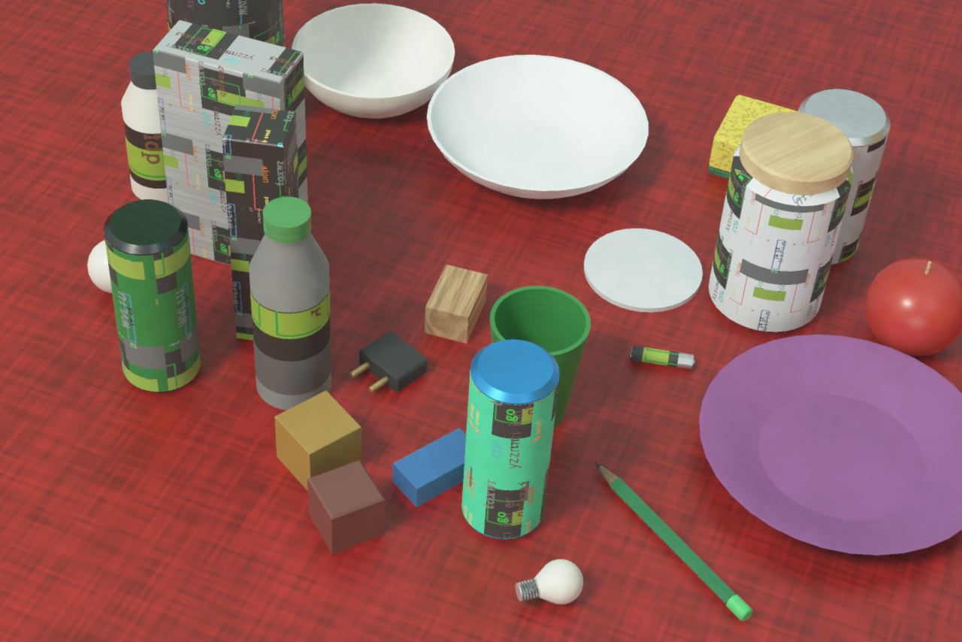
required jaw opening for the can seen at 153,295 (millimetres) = 52
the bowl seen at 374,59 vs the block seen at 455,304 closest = block
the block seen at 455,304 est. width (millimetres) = 38
